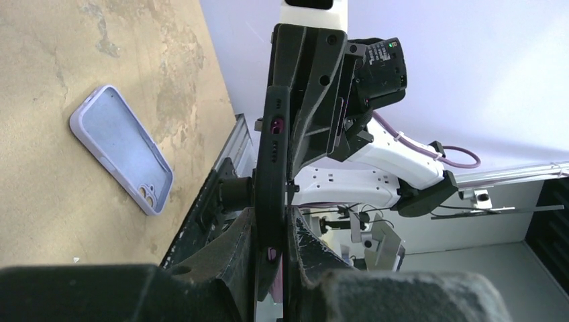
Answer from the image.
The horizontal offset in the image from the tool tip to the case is 183 mm left.
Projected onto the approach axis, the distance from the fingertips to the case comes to 149 mm.
